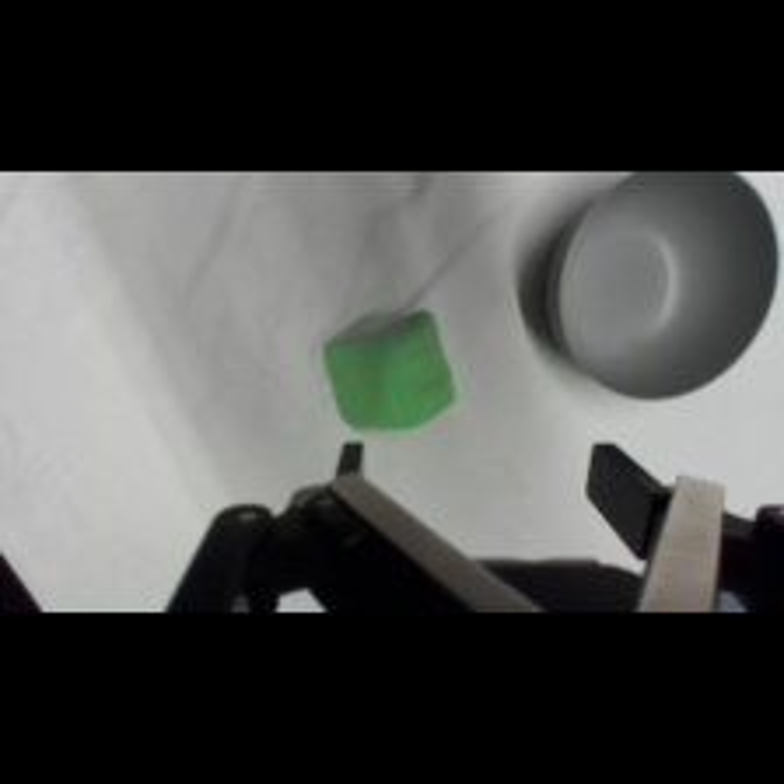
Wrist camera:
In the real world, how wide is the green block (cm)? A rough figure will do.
Close to 9 cm.
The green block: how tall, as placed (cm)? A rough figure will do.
I'd say 5 cm.
